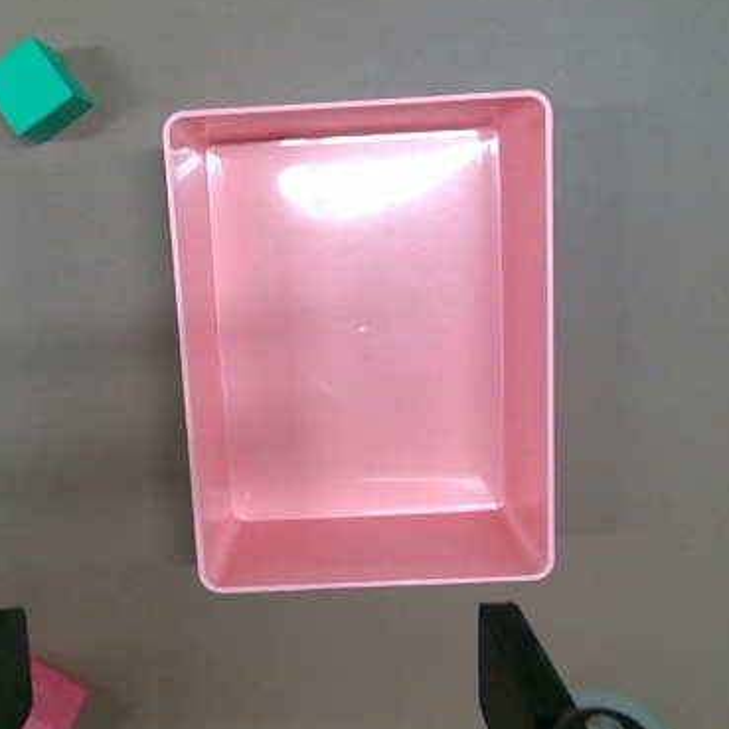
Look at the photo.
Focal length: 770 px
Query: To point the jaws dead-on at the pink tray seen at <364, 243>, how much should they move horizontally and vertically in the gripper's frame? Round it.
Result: To center the pink tray seen at <364, 243> on the tool axis, the gripper moves 6 cm right and 8 cm up.
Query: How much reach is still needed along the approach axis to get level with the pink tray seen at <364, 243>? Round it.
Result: The forward distance from the fingertips along the gripper's axis to the pink tray seen at <364, 243> is 43 cm.
